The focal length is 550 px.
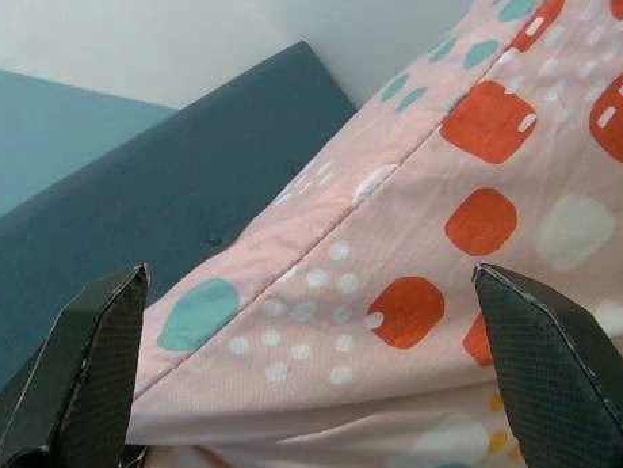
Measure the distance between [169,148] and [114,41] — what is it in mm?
218

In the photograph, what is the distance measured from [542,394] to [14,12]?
90.5 centimetres

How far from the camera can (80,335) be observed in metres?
0.080

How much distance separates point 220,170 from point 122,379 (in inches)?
30.70

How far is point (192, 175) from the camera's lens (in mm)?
832

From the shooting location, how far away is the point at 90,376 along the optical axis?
0.254 feet

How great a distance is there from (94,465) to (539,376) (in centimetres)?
7.0

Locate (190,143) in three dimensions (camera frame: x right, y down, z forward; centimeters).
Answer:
(-19.0, -14.2, 84.1)

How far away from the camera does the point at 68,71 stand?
83.8cm

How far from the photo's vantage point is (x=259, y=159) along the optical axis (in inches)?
35.00

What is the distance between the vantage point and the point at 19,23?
77.9 cm

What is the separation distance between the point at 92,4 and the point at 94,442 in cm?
90.4

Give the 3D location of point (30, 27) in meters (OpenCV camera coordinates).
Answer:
(-0.428, -0.314, 0.789)

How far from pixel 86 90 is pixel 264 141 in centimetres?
30.3

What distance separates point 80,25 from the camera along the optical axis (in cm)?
82.9

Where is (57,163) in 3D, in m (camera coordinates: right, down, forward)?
(-0.392, -0.109, 0.814)

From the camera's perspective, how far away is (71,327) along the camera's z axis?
0.082 meters

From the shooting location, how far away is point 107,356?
8.5cm
